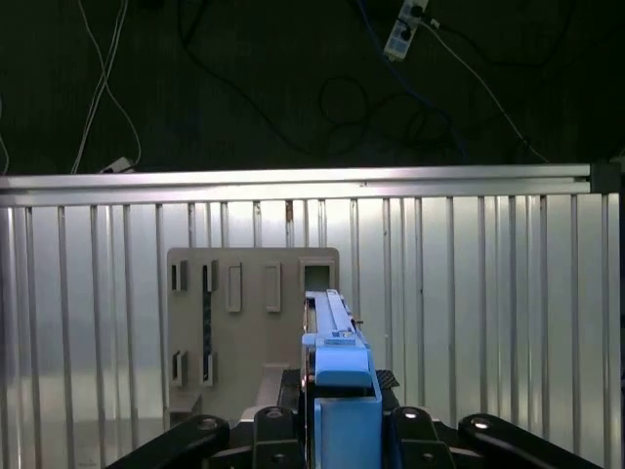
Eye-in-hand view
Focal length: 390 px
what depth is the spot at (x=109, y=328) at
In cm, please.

47.4 cm

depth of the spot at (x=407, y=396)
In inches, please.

19.0 in

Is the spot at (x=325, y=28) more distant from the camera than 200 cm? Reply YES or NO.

NO

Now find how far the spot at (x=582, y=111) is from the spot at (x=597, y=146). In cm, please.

13.0 cm

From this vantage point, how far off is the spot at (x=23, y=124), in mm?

1299 mm

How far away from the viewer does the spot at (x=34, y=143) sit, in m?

1.300 m

